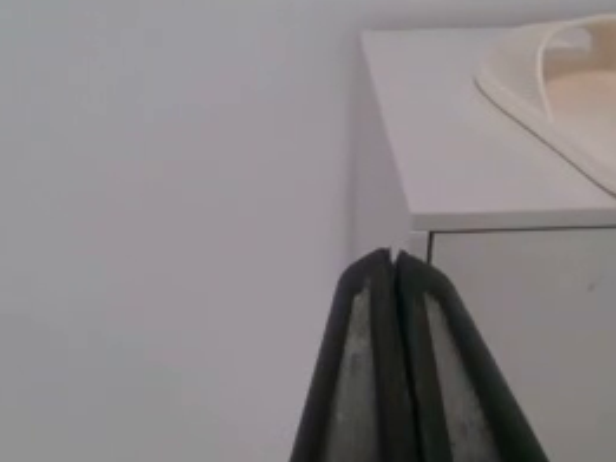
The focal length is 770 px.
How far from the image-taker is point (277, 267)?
2.027ft

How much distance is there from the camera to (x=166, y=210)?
59.0 centimetres

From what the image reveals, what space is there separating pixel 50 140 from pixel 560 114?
1.175 ft

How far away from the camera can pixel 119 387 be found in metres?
0.67

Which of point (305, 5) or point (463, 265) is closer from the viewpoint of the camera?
point (463, 265)

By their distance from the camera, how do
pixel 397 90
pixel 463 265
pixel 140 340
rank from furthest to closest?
pixel 140 340 → pixel 397 90 → pixel 463 265

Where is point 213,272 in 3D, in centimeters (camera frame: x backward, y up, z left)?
(-61.6, -3.4, 7.6)

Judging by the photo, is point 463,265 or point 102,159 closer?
point 463,265

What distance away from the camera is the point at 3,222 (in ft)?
1.92

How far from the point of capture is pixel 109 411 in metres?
0.68

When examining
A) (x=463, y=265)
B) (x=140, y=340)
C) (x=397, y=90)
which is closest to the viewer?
(x=463, y=265)

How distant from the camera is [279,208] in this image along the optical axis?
592 mm

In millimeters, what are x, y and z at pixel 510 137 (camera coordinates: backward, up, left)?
(-369, 44, -97)

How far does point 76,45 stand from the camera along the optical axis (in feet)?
1.73

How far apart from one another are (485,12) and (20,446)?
1.799ft

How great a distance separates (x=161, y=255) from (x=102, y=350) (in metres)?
0.11

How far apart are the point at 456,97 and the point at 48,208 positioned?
1.070 ft

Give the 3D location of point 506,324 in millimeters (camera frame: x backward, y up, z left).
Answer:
(-337, -42, -89)

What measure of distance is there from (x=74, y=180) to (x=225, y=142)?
115 millimetres

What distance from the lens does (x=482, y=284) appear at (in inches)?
12.76

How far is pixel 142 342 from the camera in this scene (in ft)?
2.13

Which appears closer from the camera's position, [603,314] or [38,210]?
[603,314]

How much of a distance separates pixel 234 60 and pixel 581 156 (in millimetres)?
277
